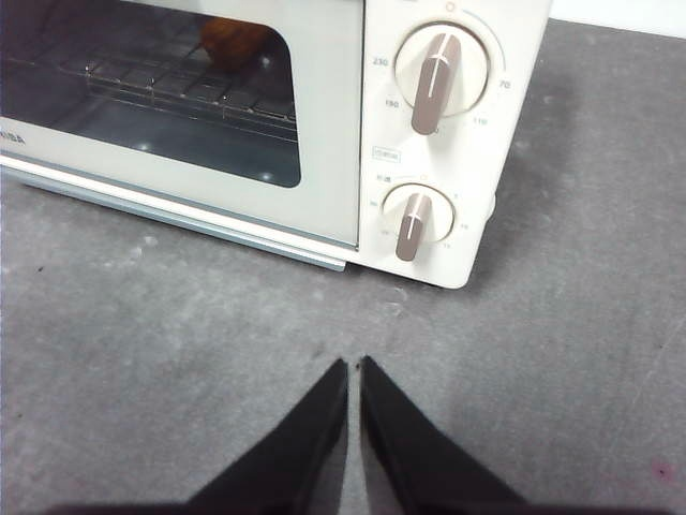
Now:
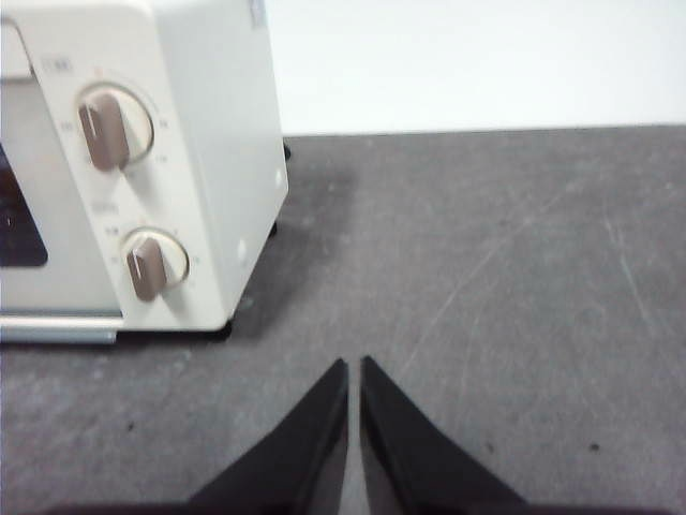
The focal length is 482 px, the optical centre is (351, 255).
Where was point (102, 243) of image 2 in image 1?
[367, 185]
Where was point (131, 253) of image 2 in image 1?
[409, 214]
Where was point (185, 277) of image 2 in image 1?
[444, 238]
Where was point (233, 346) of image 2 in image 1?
[450, 297]
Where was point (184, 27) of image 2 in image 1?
out of view
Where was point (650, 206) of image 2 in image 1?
out of view
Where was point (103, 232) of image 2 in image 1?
[373, 176]
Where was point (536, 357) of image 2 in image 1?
out of view
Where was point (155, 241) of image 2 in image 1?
[430, 201]
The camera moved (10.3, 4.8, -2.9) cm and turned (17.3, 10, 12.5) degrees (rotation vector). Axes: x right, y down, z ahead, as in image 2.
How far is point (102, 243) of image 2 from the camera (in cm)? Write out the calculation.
Match in image 1: (367, 185)
Lens distortion: small
Corrected for the turn = (367, 185) rotated by (-17.3, -10, -12.5) degrees = (283, 338)
Parallax in x = 283 - 102 = 181 px
Pixels from centre = 283 - 351 = -68 px
Depth = (focal length * move right - pixels from centre * move ahead) / parallax = (482 * 10.3 - (-68) * (-2.9)) / 181 = (4964.6 - 197.2) / 181 = 4767.4 / 181 = 26.3 cm
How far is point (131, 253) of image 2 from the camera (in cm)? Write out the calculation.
Match in image 1: (409, 214)
Lens distortion: small
Corrected for the turn = (409, 214) rotated by (-17.3, -10, -12.5) degrees = (331, 358)
Parallax in x = 331 - 131 = 200 px
Pixels from centre = 331 - 351 = -20 px
Depth = (focal length * move right - pixels from centre * move ahead) / parallax = (482 * 10.3 - (-20) * (-2.9)) / 200 = (4964.6 - 58) / 200 = 4906.6 / 200 = 24.5 cm
